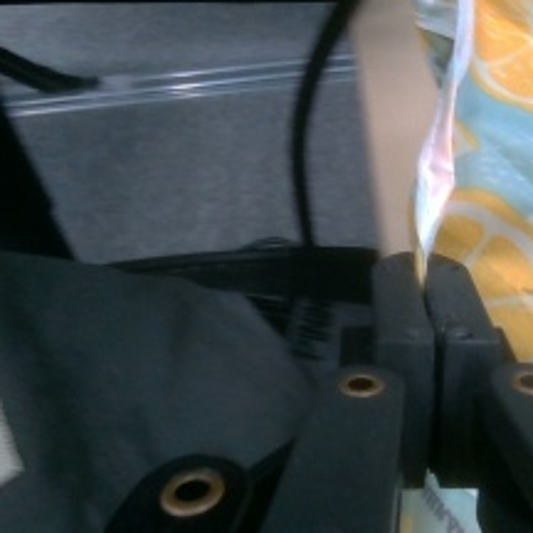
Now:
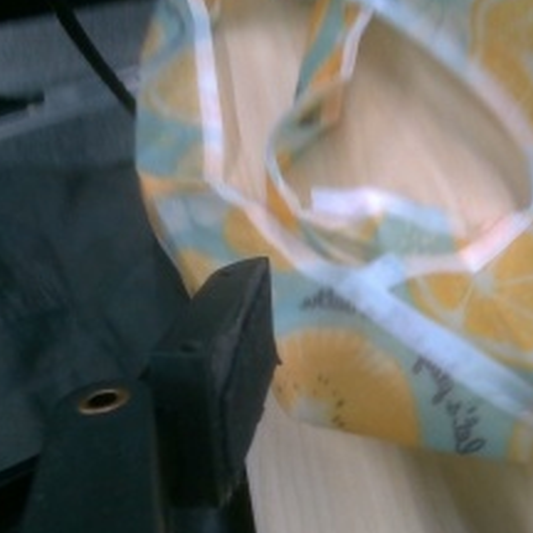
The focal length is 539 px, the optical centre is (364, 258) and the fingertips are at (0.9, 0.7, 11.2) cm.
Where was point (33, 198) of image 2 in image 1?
[126, 342]
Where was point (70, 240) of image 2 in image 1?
[168, 422]
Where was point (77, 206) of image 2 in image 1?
[182, 365]
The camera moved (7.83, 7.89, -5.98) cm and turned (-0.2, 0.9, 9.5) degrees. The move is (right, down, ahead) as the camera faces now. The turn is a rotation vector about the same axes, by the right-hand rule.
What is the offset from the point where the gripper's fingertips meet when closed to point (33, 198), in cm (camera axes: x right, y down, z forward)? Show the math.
Same point in image 1: (126, 342)
Lens distortion: small
With the camera's turn undone = (126, 342) rotated by (0.2, -0.9, -9.5) degrees = (133, 380)
Disparity in y = 380 − 198 = 182 px
Pixels from centre = 380 − 258 = 122 px
Depth = (focal length × move down − pixels from centre × move ahead) ÷ disparity = (539 × 7.89 − 122 × (-5.98)) ÷ 182 = (4252.71 − (-729.56)) ÷ 182 = 4982.27 ÷ 182 = 27.4 cm
Right of the camera ≈ -17.0 cm
Down from the camera ≈ -3.1 cm
Offset = (right, down, depth) − fingertips = (-17.0, -3.1, 27.4) − (0.9, 0.7, 11.2) = (-17.9, -3.8, 16.2) cm
Between the fingers? no
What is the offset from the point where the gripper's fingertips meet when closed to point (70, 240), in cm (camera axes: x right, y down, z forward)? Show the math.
Same point in image 1: (168, 422)
Lens distortion: small
With the camera's turn undone = (168, 422) rotated by (0.2, -0.9, -9.5) degrees = (188, 452)
Disparity in y = 452 − 240 = 212 px
Pixels from centre = 452 − 258 = 194 px
Depth = (focal length × move down − pixels from centre × move ahead) ÷ disparity = (539 × 7.89 − 194 × (-5.98)) ÷ 212 = (4252.71 − (-1160.12)) ÷ 212 = 5412.83 ÷ 212 = 25.5 cm
Right of the camera = (x − centre x) × depth ÷ focal length = (70 − 364) × 25.5 ÷ 539 = -13.9 cm
Down from the camera = (y − centre y) × depth ÷ focal length = (240 − 258) × 25.5 ÷ 539 = -0.9 cm
Offset = (right, down, depth) − fingertips = (-13.9, -0.9, 25.5) − (0.9, 0.7, 11.2) = (-14.8, -1.6, 14.3) cm
Between the fingers? no
